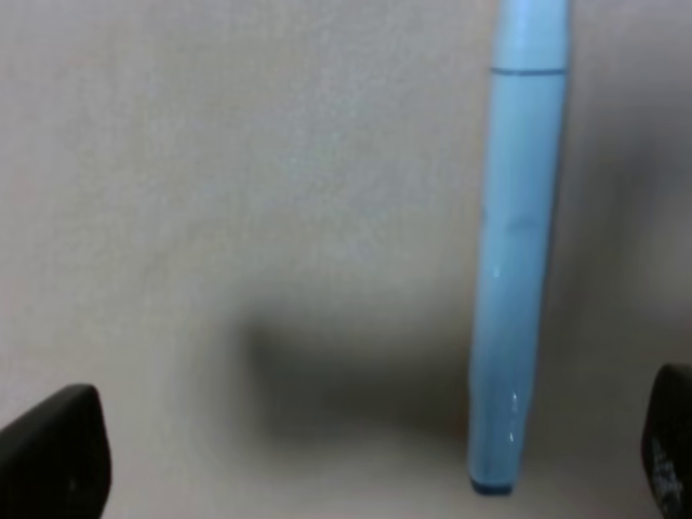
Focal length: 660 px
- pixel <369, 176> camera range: 165mm
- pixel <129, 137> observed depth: 160mm
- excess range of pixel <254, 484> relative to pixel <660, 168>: 30mm
